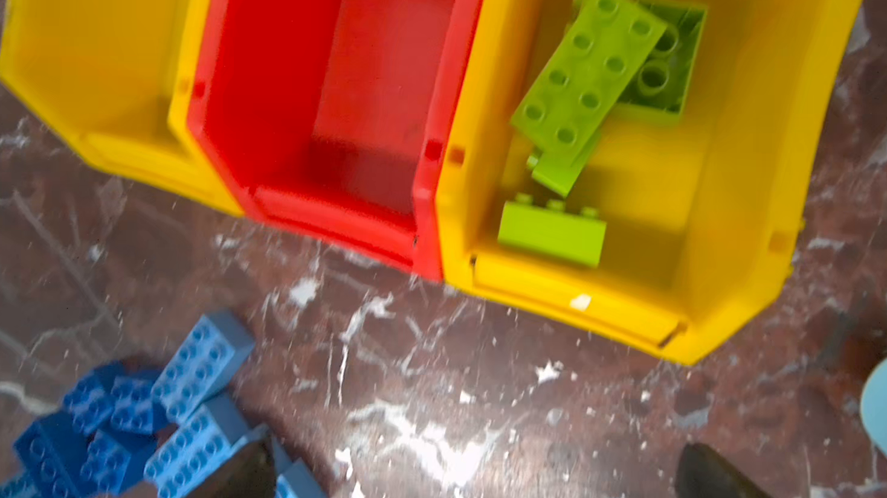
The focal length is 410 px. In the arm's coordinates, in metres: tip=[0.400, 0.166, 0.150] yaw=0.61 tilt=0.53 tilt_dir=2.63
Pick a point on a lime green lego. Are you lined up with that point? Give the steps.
Lime green lego: at (555, 233)
Spot straight below the gripper: (526, 325)
Error right in the image: about 0.017 m
Error up in the image: about 0.049 m
Image right, in the arm's axes = (cos(yaw), sin(yaw)) = (cos(0.61), sin(0.61)) = (0.820, 0.573)
Image up, in the arm's axes = (-sin(yaw), cos(yaw)) = (-0.573, 0.820)
Move = error right * image right + error up * image up = 0.017 * (0.820, 0.573) + 0.049 * (-0.573, 0.820) = (-0.014, 0.050) m
Target = tip + move = (0.400, 0.166) + (-0.014, 0.050) = (0.386, 0.216) m
Length of the move = sqrt((-0.014)^2 + 0.050^2) = 0.052 m
Lined up (within 0.02 m)? 0.052 >= 0.02, so no
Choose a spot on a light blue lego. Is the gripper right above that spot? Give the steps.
Light blue lego: at (217, 347)
Spot straight below the gripper: (526, 325)
Error right in the image: about -0.187 m
Error up in the image: about -0.017 m
Image right, in the arm's axes = (cos(yaw), sin(yaw)) = (cos(0.61), sin(0.61)) = (0.820, 0.573)
Image up, in the arm's axes = (-sin(yaw), cos(yaw)) = (-0.573, 0.820)
Move = error right * image right + error up * image up = -0.187 * (0.820, 0.573) + (-0.017) * (-0.573, 0.820) = (-0.144, -0.121) m
Target = tip + move = (0.400, 0.166) + (-0.144, -0.121) = (0.256, 0.045) m
Length of the move = sqrt((-0.144)^2 + (-0.121)^2) = 0.188 m
Lined up (within 0.02 m)? 0.188 >= 0.02, so no
